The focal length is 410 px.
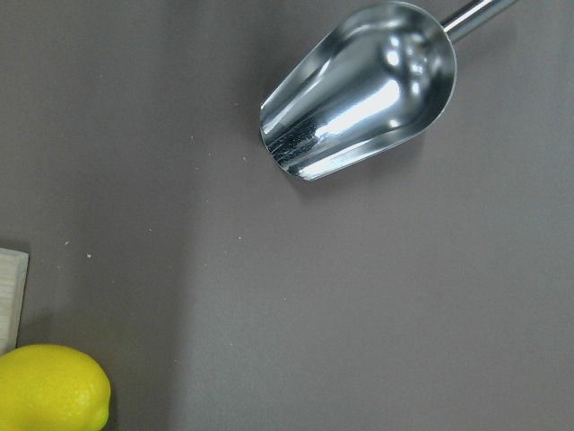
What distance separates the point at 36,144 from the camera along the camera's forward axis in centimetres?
31.7

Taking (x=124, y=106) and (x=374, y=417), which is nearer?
(x=124, y=106)

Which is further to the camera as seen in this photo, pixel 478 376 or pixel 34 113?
pixel 478 376

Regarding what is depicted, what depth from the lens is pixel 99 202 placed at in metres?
0.322

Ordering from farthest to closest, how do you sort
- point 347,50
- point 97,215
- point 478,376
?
point 478,376 → point 97,215 → point 347,50

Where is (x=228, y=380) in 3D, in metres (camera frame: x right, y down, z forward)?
(-0.048, 0.134, 0.335)

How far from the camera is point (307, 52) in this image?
0.326m

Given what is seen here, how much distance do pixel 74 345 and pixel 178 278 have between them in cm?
9.6

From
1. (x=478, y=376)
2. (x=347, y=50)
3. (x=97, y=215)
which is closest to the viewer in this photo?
(x=347, y=50)

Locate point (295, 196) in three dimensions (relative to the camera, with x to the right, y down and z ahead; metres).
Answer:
(0.006, -0.014, 0.331)

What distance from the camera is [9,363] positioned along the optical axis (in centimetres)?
28.4

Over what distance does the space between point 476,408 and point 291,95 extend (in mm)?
298

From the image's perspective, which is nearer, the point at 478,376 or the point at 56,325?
the point at 56,325

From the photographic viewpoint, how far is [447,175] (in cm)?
33.7

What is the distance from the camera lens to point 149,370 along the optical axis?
0.332 meters

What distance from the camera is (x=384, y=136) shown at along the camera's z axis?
1.014 feet

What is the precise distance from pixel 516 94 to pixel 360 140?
14.1 centimetres

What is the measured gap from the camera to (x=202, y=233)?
328mm

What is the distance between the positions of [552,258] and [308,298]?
20.7 centimetres

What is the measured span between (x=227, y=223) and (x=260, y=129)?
78mm

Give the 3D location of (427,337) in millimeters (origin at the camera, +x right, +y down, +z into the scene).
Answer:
(115, 102, 343)

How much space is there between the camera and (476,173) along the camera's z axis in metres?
0.338

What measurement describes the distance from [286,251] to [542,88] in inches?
9.74
